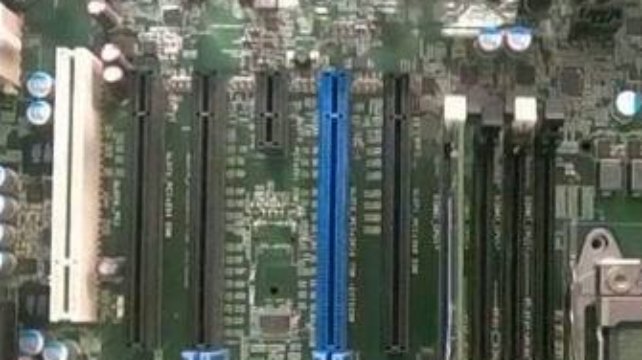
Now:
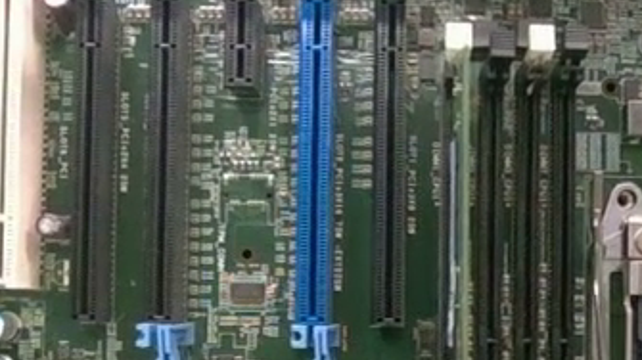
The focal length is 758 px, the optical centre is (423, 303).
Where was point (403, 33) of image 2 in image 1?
[407, 102]
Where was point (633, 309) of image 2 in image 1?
[604, 338]
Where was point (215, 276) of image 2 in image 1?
[247, 309]
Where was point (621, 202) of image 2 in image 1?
[595, 245]
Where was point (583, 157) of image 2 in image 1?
[562, 207]
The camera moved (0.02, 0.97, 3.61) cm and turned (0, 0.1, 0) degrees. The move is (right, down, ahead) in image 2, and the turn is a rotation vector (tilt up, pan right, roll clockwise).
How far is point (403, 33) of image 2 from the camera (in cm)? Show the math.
In image 1: (407, 102)
Lens distortion: small
Corrected for the turn = (407, 102) rotated by (0, -0.1, 0) degrees = (406, 102)
Parallax in y = 102 - 33 = 69 px
Pixels from centre = 102 - 303 = -201 px
Depth = (focal length * move down - pixels from centre * move ahead) / parallax = (758 * 0.97 - (-201) * 3.61) / 69 = (735.26 - (-725.61)) / 69 = 1460.87 / 69 = 21.2 cm
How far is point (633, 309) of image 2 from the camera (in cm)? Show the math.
In image 1: (604, 338)
Lens distortion: small
Corrected for the turn = (604, 338) rotated by (0, -0.1, 0) degrees = (603, 338)
Parallax in x = 603 - 633 = -30 px
Pixels from centre = 603 - 423 = 180 px
Depth = (focal length * move right - pixels from centre * move ahead) / parallax = (758 * 0.02 - 180 * 3.61) / (-30) = (15.16 - 649.8) / (-30) = -634.64 / (-30) = 21.2 cm
